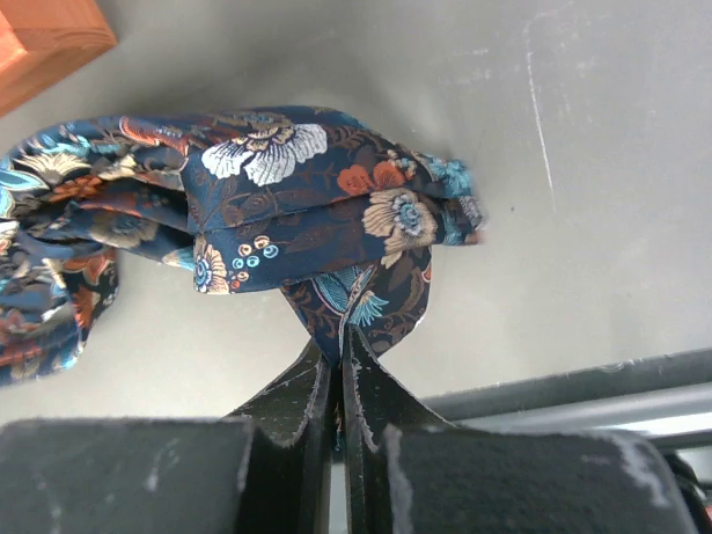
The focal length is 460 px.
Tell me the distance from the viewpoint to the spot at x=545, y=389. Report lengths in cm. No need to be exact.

23 cm

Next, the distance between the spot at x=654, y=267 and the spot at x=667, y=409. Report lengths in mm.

79 mm

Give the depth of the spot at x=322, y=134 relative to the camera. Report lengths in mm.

129 mm

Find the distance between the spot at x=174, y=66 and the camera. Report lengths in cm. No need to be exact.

18 cm

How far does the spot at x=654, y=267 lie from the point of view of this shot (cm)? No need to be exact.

19 cm

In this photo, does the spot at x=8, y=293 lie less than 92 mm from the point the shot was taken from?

no

